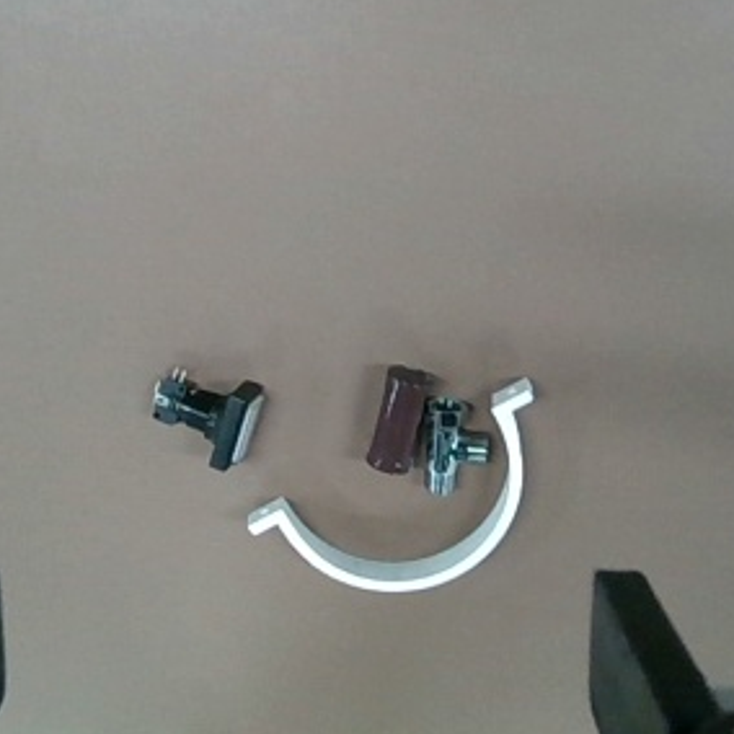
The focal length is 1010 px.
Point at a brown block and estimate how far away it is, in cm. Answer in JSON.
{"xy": [394, 412], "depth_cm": 60.8}
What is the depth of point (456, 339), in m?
0.62
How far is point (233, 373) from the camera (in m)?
0.64
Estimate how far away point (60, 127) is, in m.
0.61
